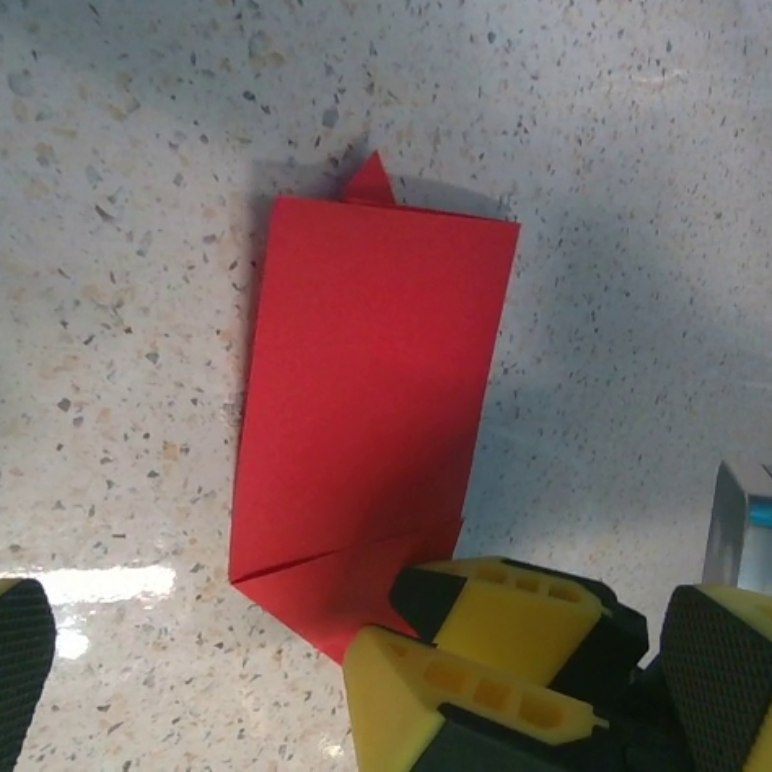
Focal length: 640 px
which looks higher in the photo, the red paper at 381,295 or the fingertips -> The red paper at 381,295.
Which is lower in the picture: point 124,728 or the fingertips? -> Point 124,728.
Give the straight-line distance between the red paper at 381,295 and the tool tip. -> 94 millimetres.
